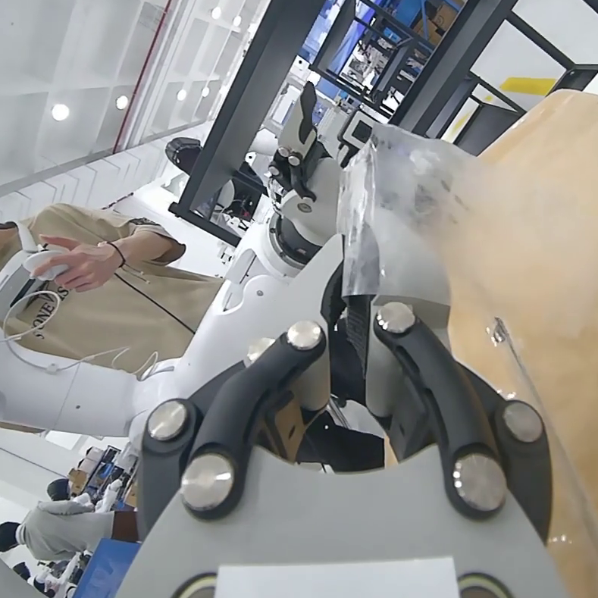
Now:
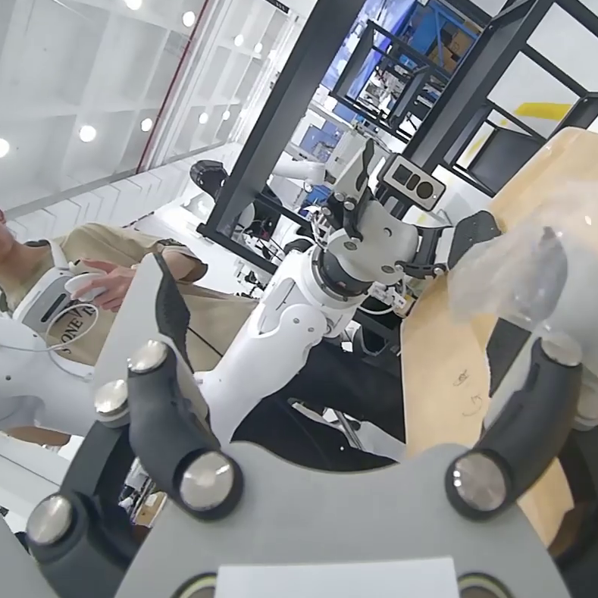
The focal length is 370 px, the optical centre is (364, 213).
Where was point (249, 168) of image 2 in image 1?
[222, 144]
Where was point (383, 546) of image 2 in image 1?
on the gripper
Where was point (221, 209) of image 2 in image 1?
[194, 187]
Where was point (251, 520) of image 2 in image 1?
on the gripper
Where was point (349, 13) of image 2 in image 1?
out of view
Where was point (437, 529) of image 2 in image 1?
on the gripper
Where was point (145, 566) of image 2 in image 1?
on the gripper
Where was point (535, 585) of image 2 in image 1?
on the gripper
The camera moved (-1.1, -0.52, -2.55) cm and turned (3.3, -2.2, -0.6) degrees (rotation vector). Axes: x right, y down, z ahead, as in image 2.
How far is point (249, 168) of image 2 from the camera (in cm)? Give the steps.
Match in image 1: (222, 144)
Lens distortion: small
Without the rotation = (222, 144) rotated by (-3.3, 2.2, 0.6) degrees = (240, 165)
Disparity in x = 240 - 249 = -9 px, too small to triangulate
Depth by eye ≈ 77.7 cm
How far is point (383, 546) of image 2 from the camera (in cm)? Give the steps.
Match in image 1: it moves with the camera, so can't triangulate
Depth by eye ≈ 5.5 cm
